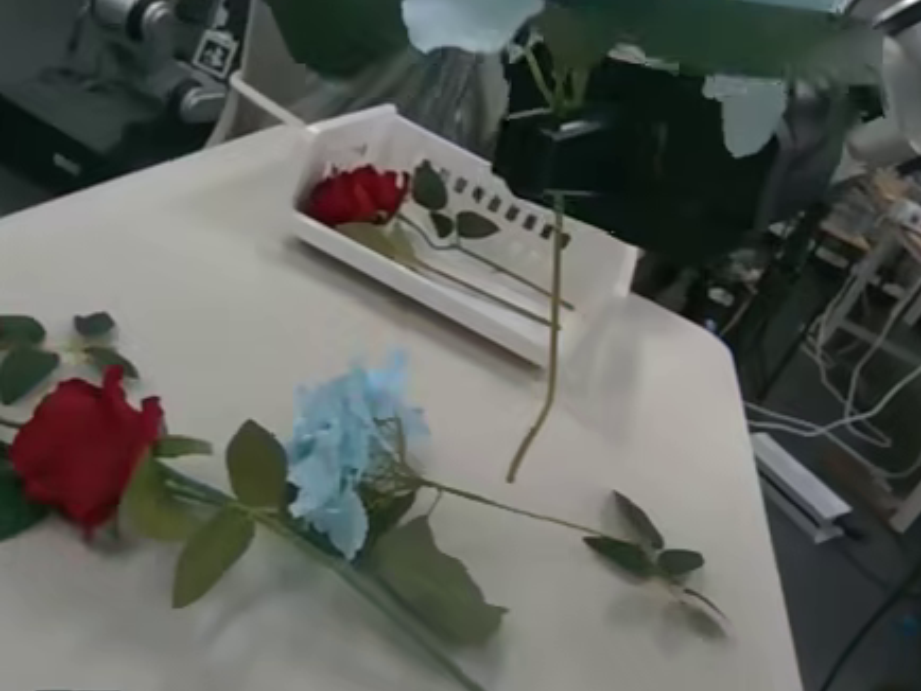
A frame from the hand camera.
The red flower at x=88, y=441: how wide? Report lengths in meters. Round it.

Approximately 0.06 m.

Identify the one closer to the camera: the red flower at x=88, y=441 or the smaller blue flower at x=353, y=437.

That would be the red flower.

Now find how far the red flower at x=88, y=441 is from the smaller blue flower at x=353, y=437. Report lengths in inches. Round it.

Roughly 6 in.

